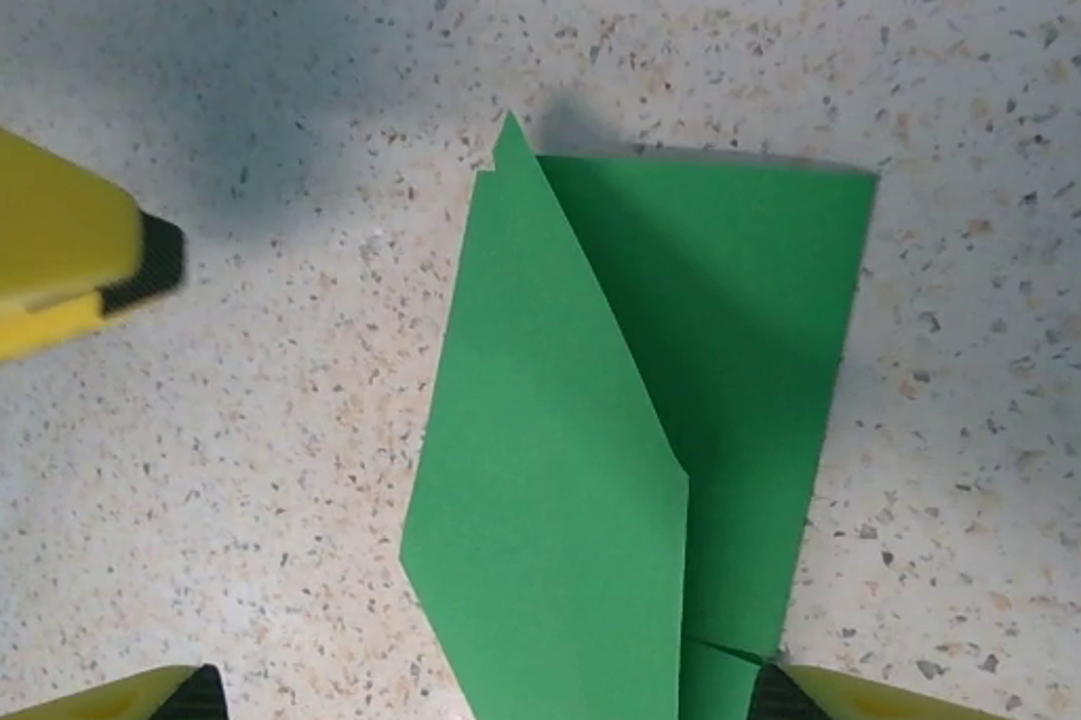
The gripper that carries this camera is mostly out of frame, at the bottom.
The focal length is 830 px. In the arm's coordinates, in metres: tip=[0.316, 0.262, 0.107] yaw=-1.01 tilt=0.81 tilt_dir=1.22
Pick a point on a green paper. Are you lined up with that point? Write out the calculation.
Green paper: pixel (647, 321)
Where the gripper would land if lowered vertically: (731, 624)
Error right in the image: about -0.015 m
Error up in the image: about 0.066 m
Image right, in the arm's axes = (cos(yaw), sin(yaw)) = (cos(-1.01), sin(-1.01)) = (0.532, -0.847)
Image up, in the arm's axes = (-sin(yaw), cos(yaw)) = (0.847, 0.532)
Move = error right * image right + error up * image up = -0.015 * (0.532, -0.847) + 0.066 * (0.847, 0.532) = (0.048, 0.048) m
Target = tip + move = (0.316, 0.262) + (0.048, 0.048) = (0.364, 0.310) m
Distance to move = sqrt(0.048^2 + 0.048^2) = 0.068 m
Lined up (within 0.02 m)? 0.068 >= 0.02, so no
